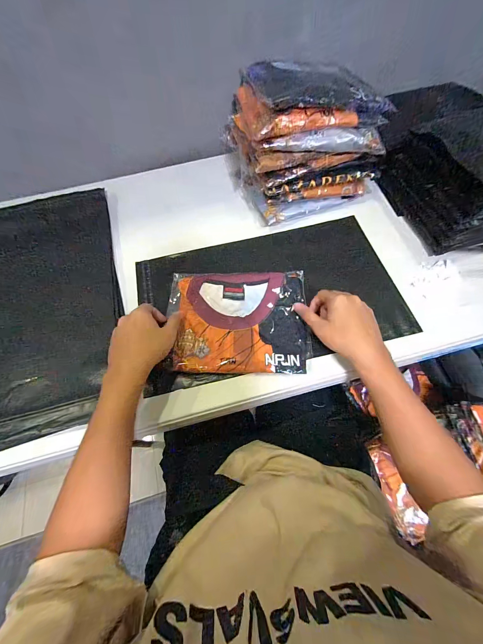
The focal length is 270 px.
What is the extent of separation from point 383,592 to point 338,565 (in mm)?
54

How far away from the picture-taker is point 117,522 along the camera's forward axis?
33.2 cm

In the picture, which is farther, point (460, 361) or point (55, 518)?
point (460, 361)

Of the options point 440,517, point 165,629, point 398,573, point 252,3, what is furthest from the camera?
point 252,3

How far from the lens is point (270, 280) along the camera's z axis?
49.7 centimetres

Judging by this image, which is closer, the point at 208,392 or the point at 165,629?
the point at 165,629

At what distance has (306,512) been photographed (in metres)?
0.38

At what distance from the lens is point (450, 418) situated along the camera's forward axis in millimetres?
728

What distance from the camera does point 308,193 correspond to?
0.55 m

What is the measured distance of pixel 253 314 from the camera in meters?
0.47

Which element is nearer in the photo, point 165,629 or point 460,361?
point 165,629

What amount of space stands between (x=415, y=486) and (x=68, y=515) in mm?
431

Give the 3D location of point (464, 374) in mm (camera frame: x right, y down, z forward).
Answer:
(662, 156, 800)

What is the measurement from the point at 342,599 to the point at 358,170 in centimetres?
64.9

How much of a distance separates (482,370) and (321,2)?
0.93 metres

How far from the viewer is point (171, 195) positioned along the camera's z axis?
1.988 ft

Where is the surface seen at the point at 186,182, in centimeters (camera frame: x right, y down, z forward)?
(-12.7, -32.1, 61.9)

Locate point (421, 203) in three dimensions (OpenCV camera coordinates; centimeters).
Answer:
(34.8, -22.8, 51.9)

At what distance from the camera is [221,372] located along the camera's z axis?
423 millimetres

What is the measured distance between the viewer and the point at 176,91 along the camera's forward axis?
563 mm

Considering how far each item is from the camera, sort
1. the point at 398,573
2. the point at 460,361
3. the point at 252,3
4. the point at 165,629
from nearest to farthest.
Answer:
the point at 165,629, the point at 398,573, the point at 252,3, the point at 460,361

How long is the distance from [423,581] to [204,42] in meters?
0.87

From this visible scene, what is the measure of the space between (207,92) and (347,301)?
1.762ft
